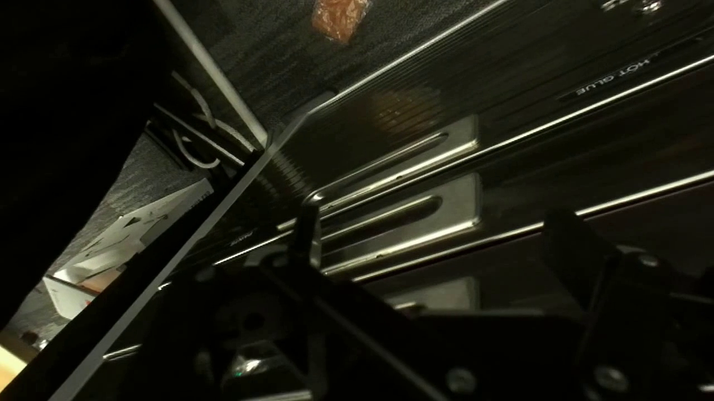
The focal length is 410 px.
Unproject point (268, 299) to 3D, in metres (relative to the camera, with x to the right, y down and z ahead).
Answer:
(-0.024, 0.027, 0.111)

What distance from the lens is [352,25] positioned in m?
0.148

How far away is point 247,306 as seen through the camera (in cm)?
11.1

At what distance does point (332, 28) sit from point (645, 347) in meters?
0.134

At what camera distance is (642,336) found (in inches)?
3.09

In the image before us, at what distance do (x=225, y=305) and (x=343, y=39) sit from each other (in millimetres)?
104

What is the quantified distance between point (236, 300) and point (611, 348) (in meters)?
0.085

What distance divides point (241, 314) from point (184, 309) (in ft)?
0.066

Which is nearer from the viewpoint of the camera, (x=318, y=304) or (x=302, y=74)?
(x=318, y=304)

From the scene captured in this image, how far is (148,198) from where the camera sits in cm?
22.2

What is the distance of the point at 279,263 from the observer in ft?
0.370

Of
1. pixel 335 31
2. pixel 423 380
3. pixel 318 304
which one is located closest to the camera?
pixel 423 380

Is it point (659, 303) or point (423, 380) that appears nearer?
point (423, 380)

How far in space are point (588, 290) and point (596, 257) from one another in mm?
12

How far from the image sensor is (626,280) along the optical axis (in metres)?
0.098

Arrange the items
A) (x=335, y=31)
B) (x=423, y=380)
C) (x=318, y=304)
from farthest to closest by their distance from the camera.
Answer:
(x=335, y=31)
(x=318, y=304)
(x=423, y=380)

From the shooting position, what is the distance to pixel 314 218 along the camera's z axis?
0.475 ft

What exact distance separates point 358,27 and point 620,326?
0.122m

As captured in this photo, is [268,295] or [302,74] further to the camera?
[302,74]

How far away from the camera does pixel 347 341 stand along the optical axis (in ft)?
0.276

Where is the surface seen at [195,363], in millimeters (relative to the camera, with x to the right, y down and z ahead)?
(-31, 31, 79)

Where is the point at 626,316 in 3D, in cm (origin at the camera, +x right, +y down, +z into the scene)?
(5.6, 2.4, 8.5)

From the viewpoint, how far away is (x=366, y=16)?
14.5cm
